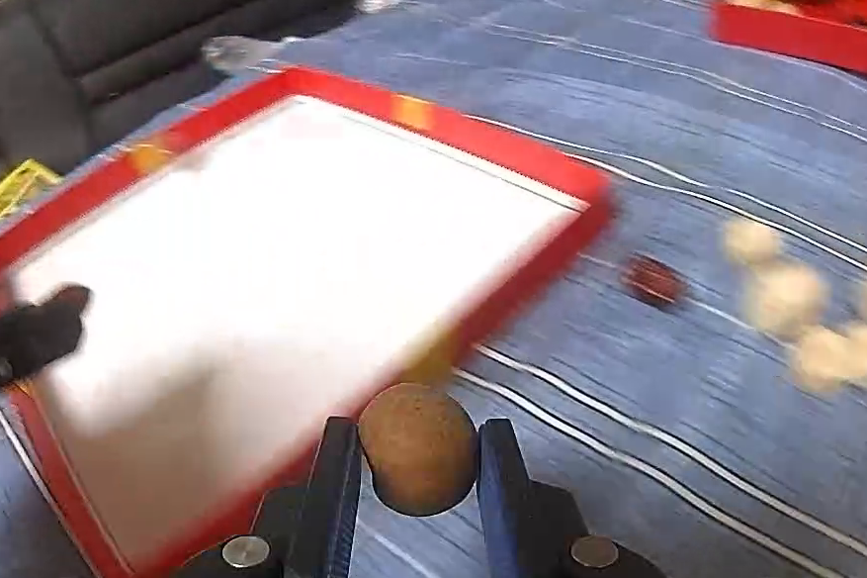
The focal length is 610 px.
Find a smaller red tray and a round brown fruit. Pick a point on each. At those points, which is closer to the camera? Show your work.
Smaller red tray: at (820, 34), depth ≈ 36.1 cm
Round brown fruit: at (419, 440), depth ≈ 10.8 cm
Comparison: 10.8 < 36.1
Closer: round brown fruit
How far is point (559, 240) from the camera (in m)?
0.25
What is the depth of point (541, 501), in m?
0.09
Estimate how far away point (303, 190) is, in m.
0.34
